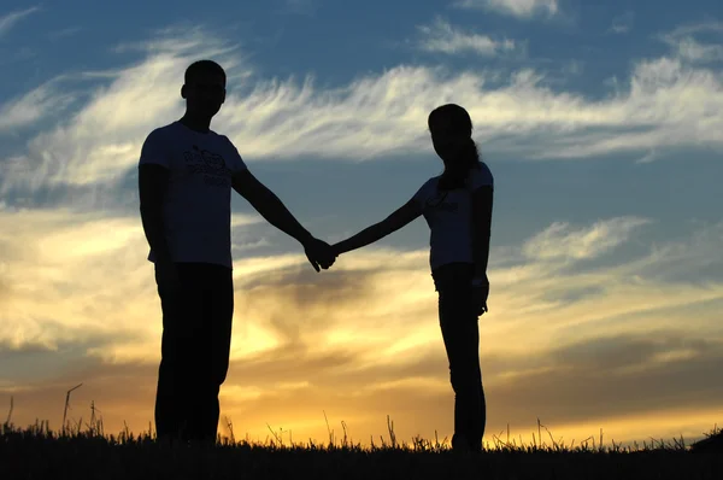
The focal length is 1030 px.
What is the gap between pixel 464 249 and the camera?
8.76 metres

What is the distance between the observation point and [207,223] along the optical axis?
8.15m

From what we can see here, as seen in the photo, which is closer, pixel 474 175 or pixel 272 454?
pixel 272 454

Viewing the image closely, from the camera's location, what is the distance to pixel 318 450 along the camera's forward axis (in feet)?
26.2

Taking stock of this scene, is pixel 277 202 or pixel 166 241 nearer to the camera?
pixel 166 241

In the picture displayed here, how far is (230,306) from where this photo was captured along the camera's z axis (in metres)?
8.38

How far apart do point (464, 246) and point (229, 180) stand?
206 cm

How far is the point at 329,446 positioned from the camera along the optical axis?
327 inches

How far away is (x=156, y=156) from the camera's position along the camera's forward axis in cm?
813

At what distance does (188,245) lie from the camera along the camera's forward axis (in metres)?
8.06

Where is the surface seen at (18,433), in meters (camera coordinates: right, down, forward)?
(-2.40, 1.35, 7.22)

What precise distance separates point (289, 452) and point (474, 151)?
316 centimetres

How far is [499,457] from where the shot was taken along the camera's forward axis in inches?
316

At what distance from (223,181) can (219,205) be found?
0.23 meters

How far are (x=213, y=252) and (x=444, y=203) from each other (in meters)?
2.11

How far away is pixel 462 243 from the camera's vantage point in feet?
28.8

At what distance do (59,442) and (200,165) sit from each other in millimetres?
2446

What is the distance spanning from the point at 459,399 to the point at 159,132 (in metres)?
3.33

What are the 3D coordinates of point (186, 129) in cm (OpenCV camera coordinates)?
(-143, -90, 844)

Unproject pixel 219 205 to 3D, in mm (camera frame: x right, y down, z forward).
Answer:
(-1141, -277, 8312)
